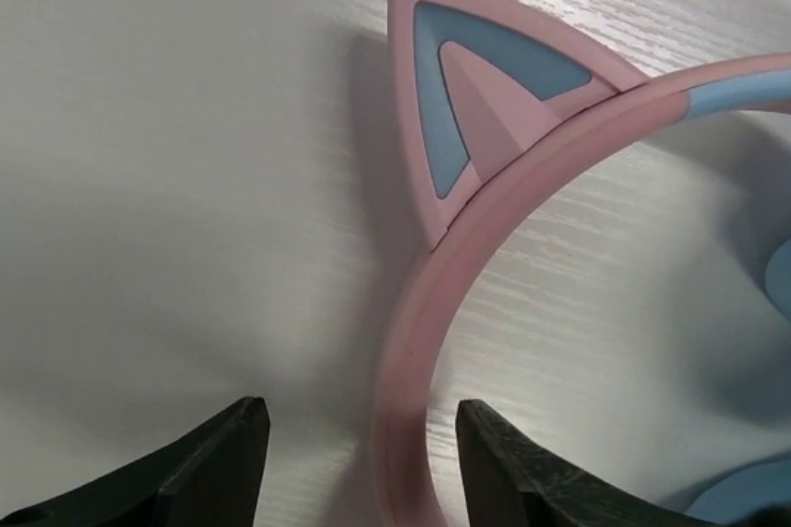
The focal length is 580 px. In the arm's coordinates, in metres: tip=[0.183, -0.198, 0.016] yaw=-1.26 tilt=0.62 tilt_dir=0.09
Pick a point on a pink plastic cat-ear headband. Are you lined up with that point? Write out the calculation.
Pink plastic cat-ear headband: pixel (513, 100)
Spot straight below the gripper: (358, 406)
Gap right in the image: about 0.029 m
Gap up in the image: about 0.071 m
Image right, in the arm's axes = (cos(yaw), sin(yaw)) = (cos(-1.26), sin(-1.26)) = (0.306, -0.952)
Image up, in the arm's axes = (-sin(yaw), cos(yaw)) = (0.952, 0.306)
Move = gap right * image right + gap up * image up = 0.029 * (0.306, -0.952) + 0.071 * (0.952, 0.306) = (0.076, -0.006) m
New position = tip + move = (0.183, -0.198) + (0.076, -0.006) = (0.259, -0.204) m
Length of the move = sqrt(0.076^2 + (-0.006)^2) = 0.076 m
Lined up (within 0.02 m)? 0.076 >= 0.02, so no
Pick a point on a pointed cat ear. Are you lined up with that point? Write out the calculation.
Pointed cat ear: pixel (492, 71)
Spot straight below the gripper: (358, 406)
Gap right in the image: about 0.024 m
Gap up in the image: about 0.076 m
Image right, in the arm's axes = (cos(yaw), sin(yaw)) = (cos(-1.26), sin(-1.26)) = (0.306, -0.952)
Image up, in the arm's axes = (-sin(yaw), cos(yaw)) = (0.952, 0.306)
Move = gap right * image right + gap up * image up = 0.024 * (0.306, -0.952) + 0.076 * (0.952, 0.306) = (0.080, 0.000) m
New position = tip + move = (0.183, -0.198) + (0.080, 0.000) = (0.263, -0.198) m
Length of the move = sqrt(0.080^2 + 0.000^2) = 0.080 m
Lined up (within 0.02 m)? 0.080 >= 0.02, so no
